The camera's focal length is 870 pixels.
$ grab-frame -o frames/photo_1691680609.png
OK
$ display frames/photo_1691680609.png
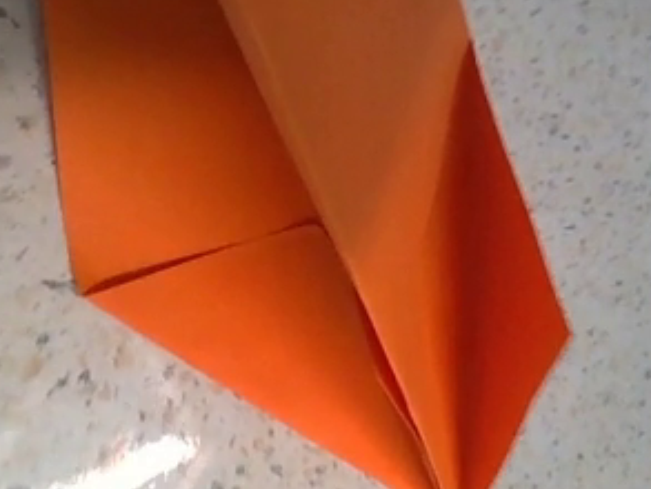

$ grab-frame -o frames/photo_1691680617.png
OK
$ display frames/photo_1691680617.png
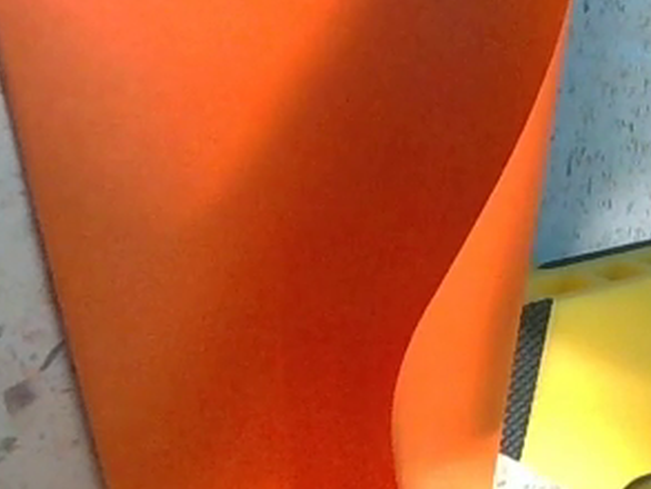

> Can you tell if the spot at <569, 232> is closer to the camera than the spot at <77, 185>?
Nope
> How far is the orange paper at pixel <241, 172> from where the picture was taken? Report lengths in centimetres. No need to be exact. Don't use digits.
Ten centimetres
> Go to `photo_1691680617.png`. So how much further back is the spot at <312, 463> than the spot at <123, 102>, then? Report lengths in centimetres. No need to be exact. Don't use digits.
Two centimetres
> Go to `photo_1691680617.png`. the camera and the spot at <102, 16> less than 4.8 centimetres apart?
Nope
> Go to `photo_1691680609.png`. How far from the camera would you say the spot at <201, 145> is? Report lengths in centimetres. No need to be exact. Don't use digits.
Sixteen centimetres
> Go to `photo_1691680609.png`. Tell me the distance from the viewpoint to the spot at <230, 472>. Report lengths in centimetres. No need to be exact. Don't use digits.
Seventeen centimetres
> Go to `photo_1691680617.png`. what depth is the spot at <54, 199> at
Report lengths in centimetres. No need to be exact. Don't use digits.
Eight centimetres
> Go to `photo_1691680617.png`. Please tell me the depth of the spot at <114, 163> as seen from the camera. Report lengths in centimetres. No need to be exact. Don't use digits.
Nine centimetres
